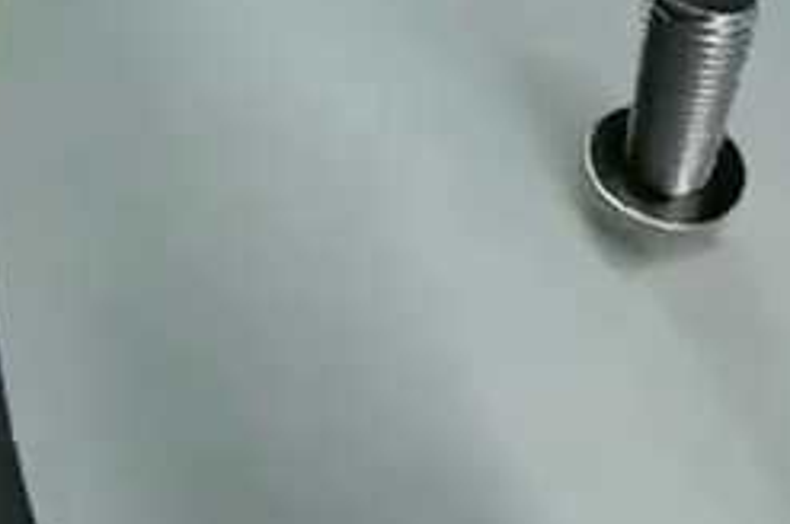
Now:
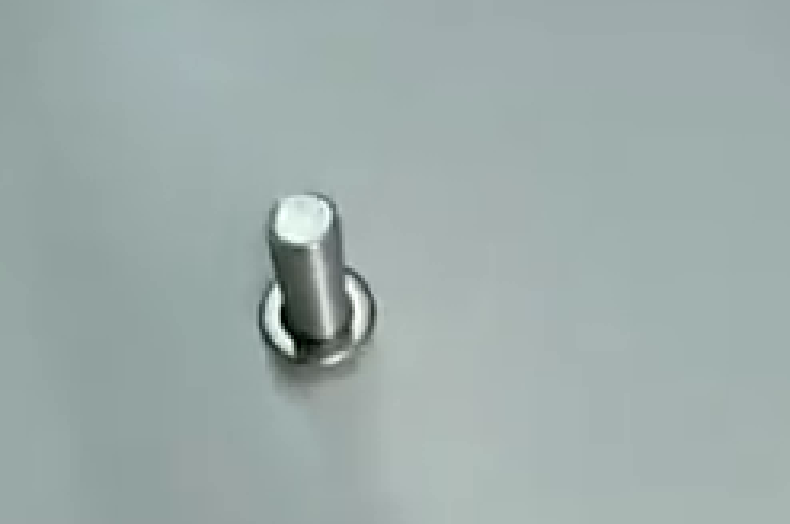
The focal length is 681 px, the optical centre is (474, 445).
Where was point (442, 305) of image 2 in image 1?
[782, 164]
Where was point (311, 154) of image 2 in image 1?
[561, 9]
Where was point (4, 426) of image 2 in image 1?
[182, 366]
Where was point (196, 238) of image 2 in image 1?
[436, 102]
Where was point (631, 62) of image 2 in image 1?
out of view
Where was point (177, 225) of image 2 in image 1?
[404, 91]
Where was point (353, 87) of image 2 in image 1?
out of view
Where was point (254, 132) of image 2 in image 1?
out of view
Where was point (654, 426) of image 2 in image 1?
out of view
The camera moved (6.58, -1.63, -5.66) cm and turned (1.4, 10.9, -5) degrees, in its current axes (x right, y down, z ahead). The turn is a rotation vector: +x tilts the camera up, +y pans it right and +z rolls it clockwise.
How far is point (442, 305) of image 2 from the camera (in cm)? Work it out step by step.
In image 1: (782, 164)
Lens distortion: too large to triangulate
Depth by eye ≈ 22.4 cm
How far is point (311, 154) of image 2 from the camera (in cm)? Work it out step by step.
In image 1: (561, 9)
Lens distortion: too large to triangulate
Depth by eye ≈ 23.8 cm
